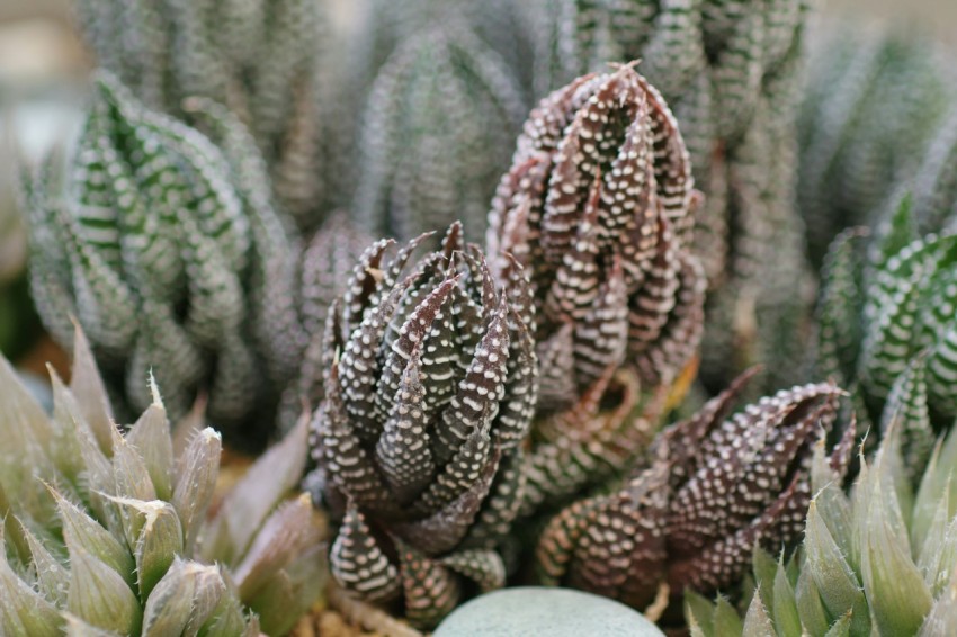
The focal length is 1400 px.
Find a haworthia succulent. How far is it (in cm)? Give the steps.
Location: (422, 423)
Opposite edges: (416, 622), (426, 238)
Apparent size = √((426 − 416)² + (622 − 238)²) = 384 px
Real size ≈ 7.8 cm
Distance from the camera = focal length × real size / apparent size = 1400 × 7.8 / 384 = 28.4 cm
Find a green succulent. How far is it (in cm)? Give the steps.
Location: (168, 259)
Opposite edges: (94, 87), (259, 438)
Apparent size = √((259 − 94)² + (438 − 87)²) = 388 px
Real size ≈ 9.1 cm
Distance from the camera = focal length × real size / apparent size = 1400 × 9.1 / 388 = 32.8 cm
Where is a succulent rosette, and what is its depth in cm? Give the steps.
Location: (601, 271)
Opposite edges: (595, 481), (605, 75)
Apparent size = √((605 − 595)² + (481 − 75)²) = 406 px
Real size ≈ 8.6 cm
Distance from the camera = focal length × real size / apparent size = 1400 × 8.6 / 406 = 29.7 cm
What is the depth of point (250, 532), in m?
0.300
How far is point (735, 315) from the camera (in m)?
0.349
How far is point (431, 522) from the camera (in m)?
0.293
